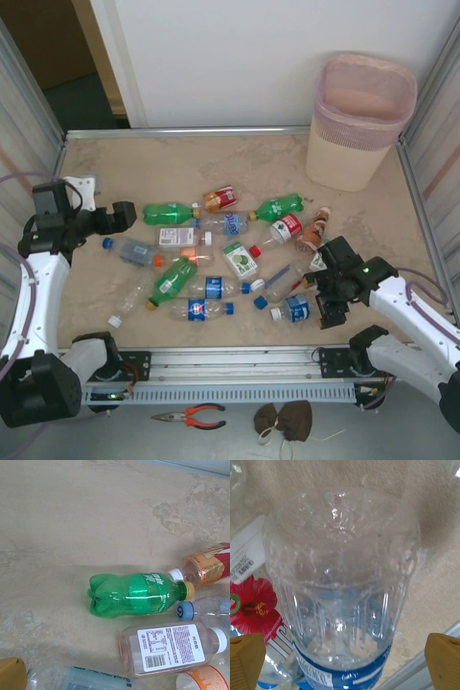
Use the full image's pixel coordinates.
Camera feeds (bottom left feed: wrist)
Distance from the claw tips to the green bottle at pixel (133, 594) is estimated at 18.5 centimetres.
